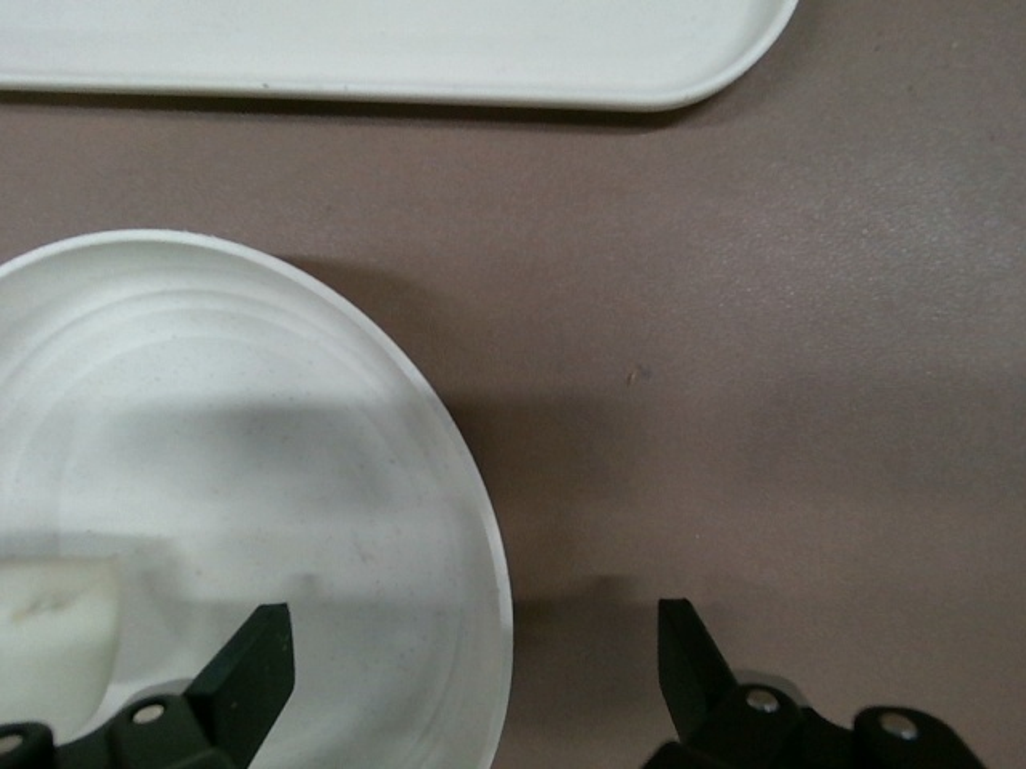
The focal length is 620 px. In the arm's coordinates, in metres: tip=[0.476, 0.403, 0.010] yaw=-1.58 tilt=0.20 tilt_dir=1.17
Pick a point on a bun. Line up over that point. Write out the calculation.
Bun: pixel (56, 627)
Where the gripper would land: (476, 612)
Gap right in the image ≈ -0.130 m
Gap up in the image ≈ -0.012 m
Image right, in the arm's axes = (cos(yaw), sin(yaw)) = (cos(-1.58), sin(-1.58)) = (-0.009, -1.000)
Image up, in the arm's axes = (-sin(yaw), cos(yaw)) = (1.000, -0.009)
Move = gap right · image right + gap up · image up = -0.130 · (-0.009, -1.000) + (-0.012) · (1.000, -0.009) = (-0.011, 0.130) m
Goal = tip + move = (0.476, 0.403) + (-0.011, 0.130) = (0.465, 0.533) m
Length of the move = √((-0.011)² + 0.130²) = 0.130 m
Already lined up (within 0.02 m)? 0.130 ≥ 0.02, so no
